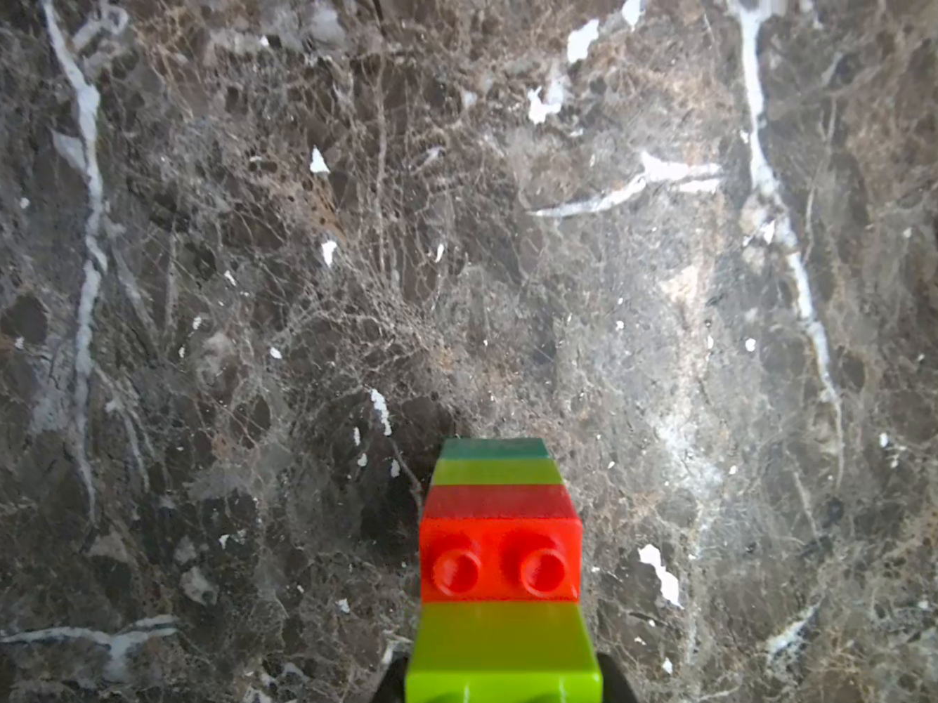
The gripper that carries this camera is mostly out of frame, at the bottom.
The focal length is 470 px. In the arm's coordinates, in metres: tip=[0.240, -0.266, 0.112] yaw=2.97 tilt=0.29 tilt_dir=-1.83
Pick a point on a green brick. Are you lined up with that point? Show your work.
Green brick: pixel (506, 677)
Spot straight below the gripper: (492, 675)
Error right in the image ≈ 0.002 m
Error up in the image ≈ 0.014 m
Image right, in the arm's axes = (cos(yaw), sin(yaw)) = (cos(2.97), sin(2.97)) = (-0.985, 0.171)
Image up, in the arm's axes = (-sin(yaw), cos(yaw)) = (-0.171, -0.985)
Move = error right × image right + error up × image up = 0.002 × (-0.985, 0.171) + 0.014 × (-0.171, -0.985) = (-0.004, -0.013) m
New position = tip + move = (0.240, -0.266) + (-0.004, -0.013) = (0.236, -0.279) m
Length of the move = √((-0.004)² + (-0.013)²) = 0.014 m
Lined up (within 0.02 m)? 0.014 < 0.02, so yes
